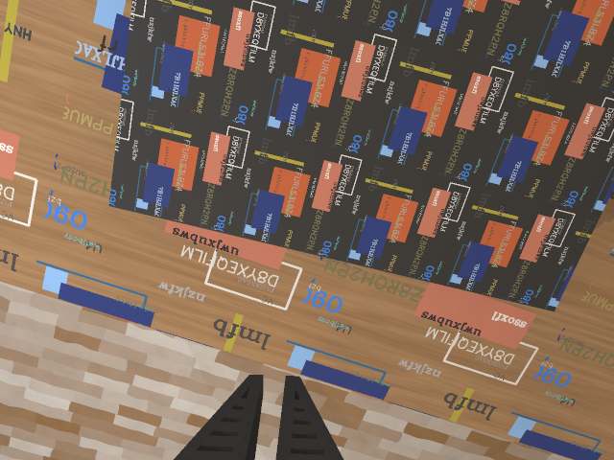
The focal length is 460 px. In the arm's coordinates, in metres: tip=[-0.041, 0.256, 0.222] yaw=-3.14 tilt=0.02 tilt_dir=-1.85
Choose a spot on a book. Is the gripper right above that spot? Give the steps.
Book: pixel (378, 131)
Spot straight below the gripper: (291, 244)
Error right in the picture ≈ 0.040 m
Error up in the picture ≈ 0.068 m
Picture right, in the arm's axes = (cos(yaw), sin(yaw)) = (cos(-3.14), sin(-3.14)) = (-1.000, -0.002)
Picture up, in the arm's axes = (-sin(yaw), cos(yaw)) = (0.002, -1.000)
Move = error right × picture right + error up × picture up = 0.040 × (-1.000, -0.002) + 0.068 × (0.002, -1.000) = (-0.040, -0.068) m
Target = tip + move = (-0.041, 0.256) + (-0.040, -0.068) = (-0.081, 0.188) m
Distance to move = √((-0.040)² + (-0.068)²) = 0.079 m
Lined up (within 0.02 m)? 0.079 ≥ 0.02, so no
